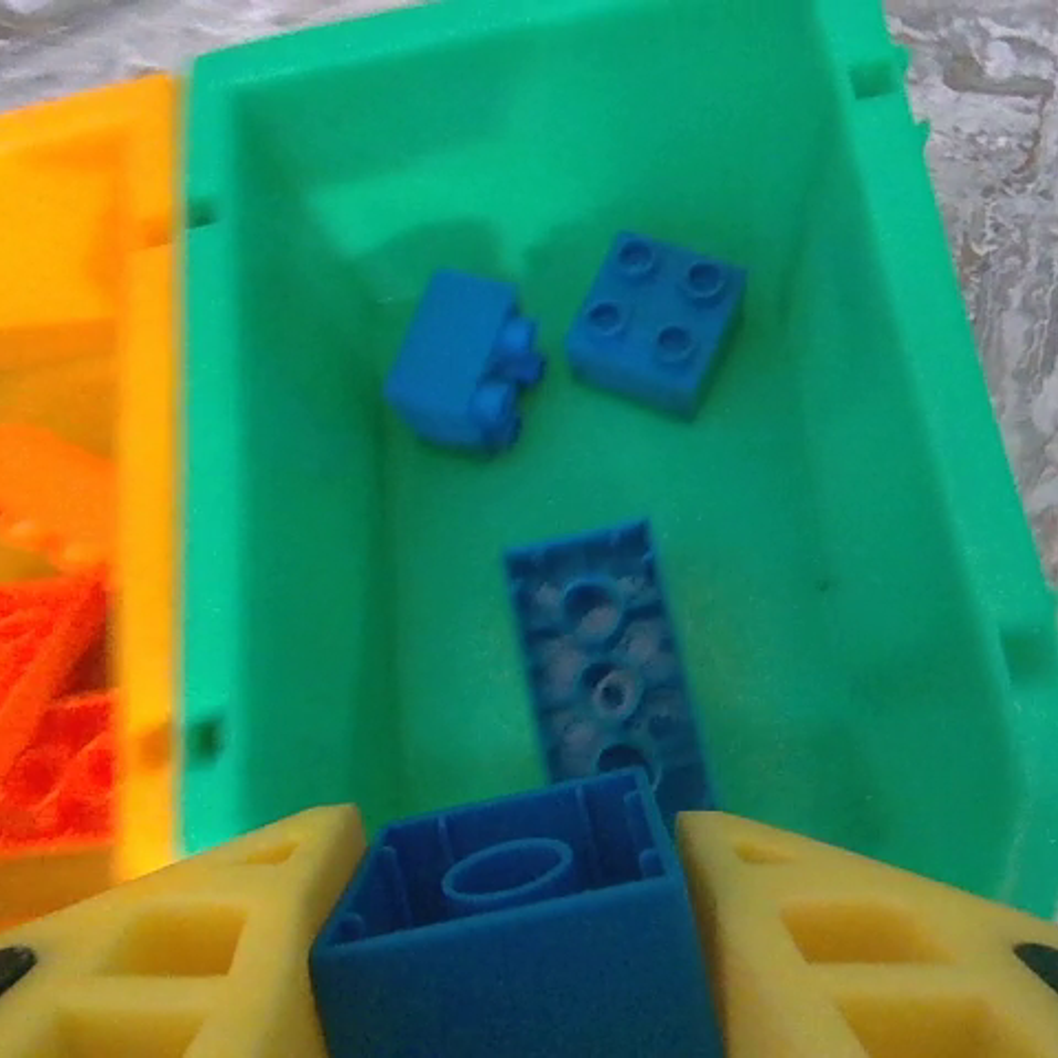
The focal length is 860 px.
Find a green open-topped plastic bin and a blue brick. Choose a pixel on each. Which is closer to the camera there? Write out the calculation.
Green open-topped plastic bin: pixel (891, 710), depth ~ 15.3 cm
Blue brick: pixel (514, 926), depth ~ 6.9 cm
Depths: 6.9 < 15.3
Closer to the camera: blue brick
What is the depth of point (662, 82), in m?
0.16
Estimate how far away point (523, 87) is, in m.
0.16
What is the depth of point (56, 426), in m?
0.23
